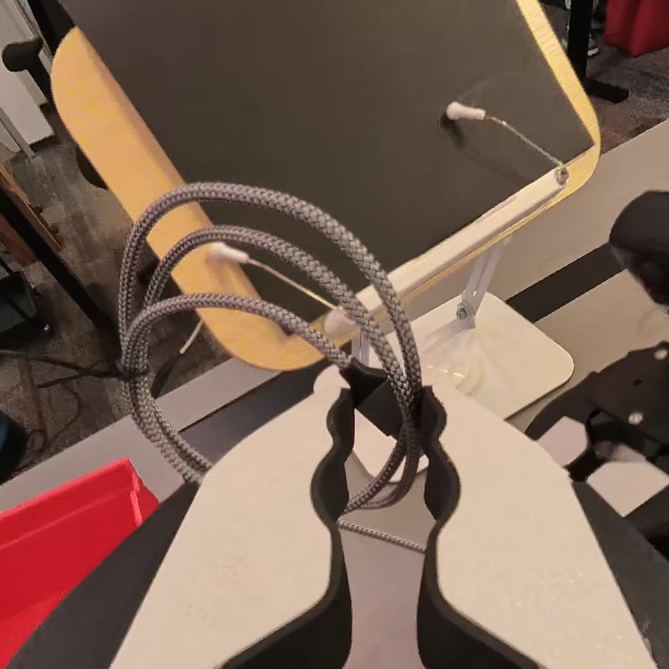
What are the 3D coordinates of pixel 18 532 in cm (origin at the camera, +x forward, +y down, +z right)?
(39.9, 15.7, -24.2)

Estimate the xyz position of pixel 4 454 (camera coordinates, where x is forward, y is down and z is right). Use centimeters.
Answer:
(161.9, 38.4, -99.0)

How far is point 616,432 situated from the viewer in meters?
0.221

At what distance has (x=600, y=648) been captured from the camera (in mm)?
55

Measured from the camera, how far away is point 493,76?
0.409 m

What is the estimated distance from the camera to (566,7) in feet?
10.241

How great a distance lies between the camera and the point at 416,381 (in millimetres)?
137

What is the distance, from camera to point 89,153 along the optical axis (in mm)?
343

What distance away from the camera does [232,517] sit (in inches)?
3.26

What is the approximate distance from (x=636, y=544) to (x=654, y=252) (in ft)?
0.459

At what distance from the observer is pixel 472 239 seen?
35.9 centimetres

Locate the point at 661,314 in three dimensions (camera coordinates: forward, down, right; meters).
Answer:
(0.492, -0.017, 0.326)

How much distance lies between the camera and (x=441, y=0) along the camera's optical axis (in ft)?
1.350
